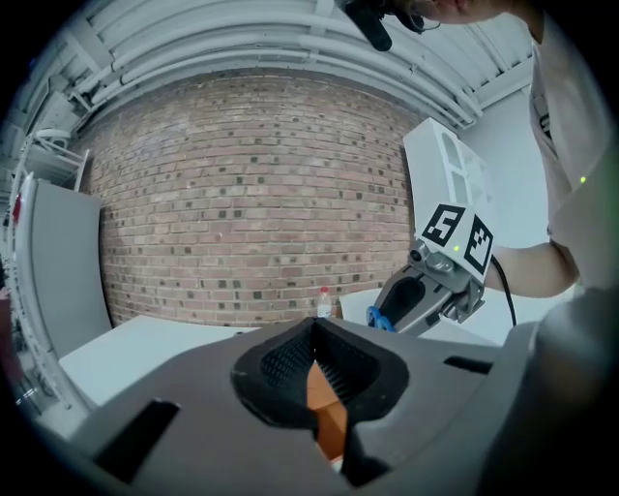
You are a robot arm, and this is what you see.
What distance is the spot at <195, 182> from the camera at?
[a] 601.1 cm
[b] 132.3 cm
[c] 282.0 cm
[d] 62.1 cm
[d]

What distance is the spot at <430, 286> from the camera at?
[a] 31.7 cm
[b] 14.7 cm
[c] 21.6 cm
[d] 10.0 cm
[b]

What distance is the spot at <419, 299> from the camera at?
[a] 8.0 cm
[b] 15.3 cm
[b]

What distance is the spot at <189, 217> from the camera at?
[a] 42.1 cm
[b] 28.6 cm
[c] 62.2 cm
[c]

What distance is the spot at <201, 134> from the camera at?
[a] 60.6 cm
[b] 29.3 cm
[c] 6.8 cm
[d] 14.2 cm
[a]

